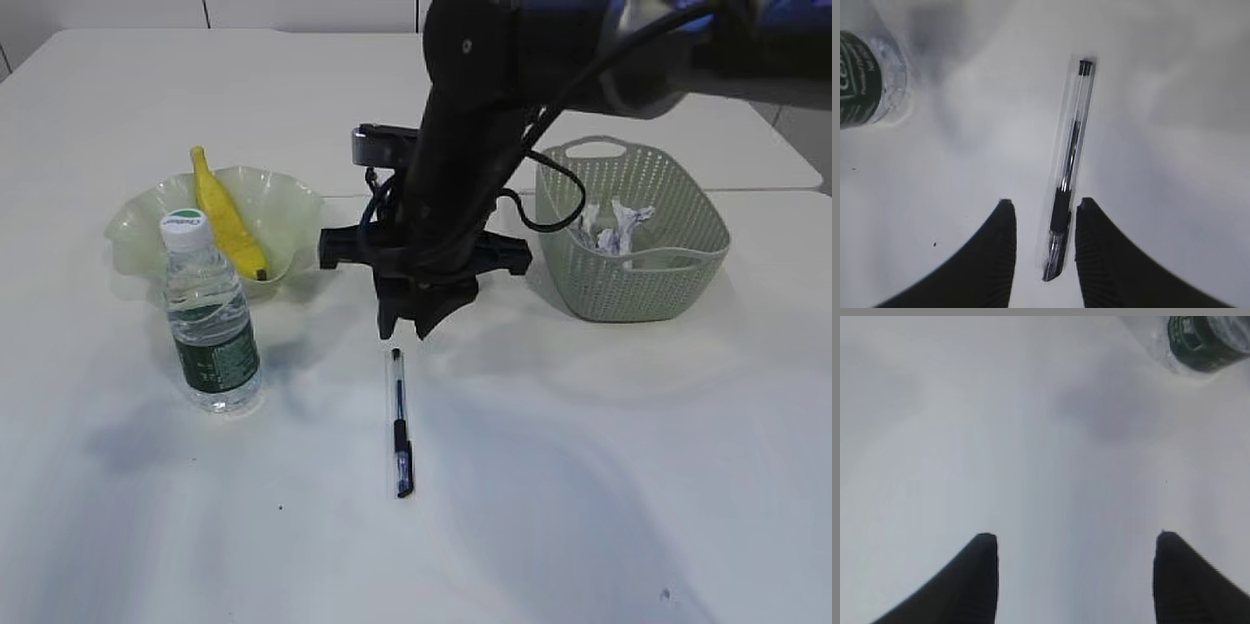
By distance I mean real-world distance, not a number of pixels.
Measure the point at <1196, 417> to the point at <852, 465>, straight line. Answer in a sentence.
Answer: The actual distance between the point at <1196, 417> and the point at <852, 465> is close to 25.9 centimetres.
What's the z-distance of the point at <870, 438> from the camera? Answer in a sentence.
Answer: Looking through the camera, the point at <870, 438> is about 30.1 centimetres away.
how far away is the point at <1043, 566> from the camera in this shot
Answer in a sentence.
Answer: In this image, the depth of the point at <1043, 566> is roughly 31.6 centimetres.
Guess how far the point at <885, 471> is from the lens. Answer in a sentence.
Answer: The estimated depth of the point at <885, 471> from the camera is 30.2 centimetres.
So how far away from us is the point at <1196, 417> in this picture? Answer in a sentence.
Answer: Relative to the camera, the point at <1196, 417> sits at a depth of 33.0 centimetres.
